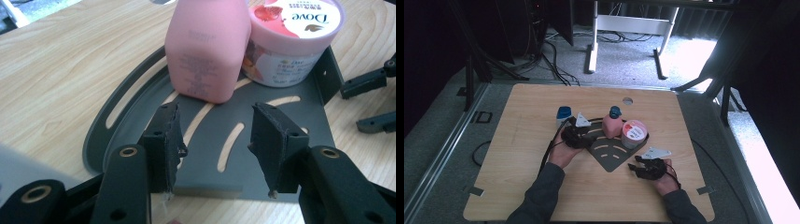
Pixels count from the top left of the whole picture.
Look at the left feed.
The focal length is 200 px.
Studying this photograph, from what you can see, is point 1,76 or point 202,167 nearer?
point 202,167

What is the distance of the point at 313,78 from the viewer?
0.784 feet

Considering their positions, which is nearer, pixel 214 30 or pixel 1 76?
pixel 214 30

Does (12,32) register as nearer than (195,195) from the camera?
No

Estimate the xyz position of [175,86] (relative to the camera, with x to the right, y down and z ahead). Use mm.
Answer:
(-23, -27, 212)

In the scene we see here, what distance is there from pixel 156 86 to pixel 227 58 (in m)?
0.103

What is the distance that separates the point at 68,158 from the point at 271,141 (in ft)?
0.623

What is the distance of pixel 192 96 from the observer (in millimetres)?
226

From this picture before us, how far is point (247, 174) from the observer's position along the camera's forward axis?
0.599ft

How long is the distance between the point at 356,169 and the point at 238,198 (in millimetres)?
125

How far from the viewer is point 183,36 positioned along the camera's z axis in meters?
0.160

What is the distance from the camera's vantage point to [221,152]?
0.193 meters

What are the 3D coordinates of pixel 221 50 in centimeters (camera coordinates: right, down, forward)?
(1.8, -4.8, 15.7)

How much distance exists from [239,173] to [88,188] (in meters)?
0.142

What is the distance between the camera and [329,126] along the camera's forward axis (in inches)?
8.20

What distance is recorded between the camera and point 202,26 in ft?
0.506

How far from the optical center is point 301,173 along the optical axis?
7.6cm
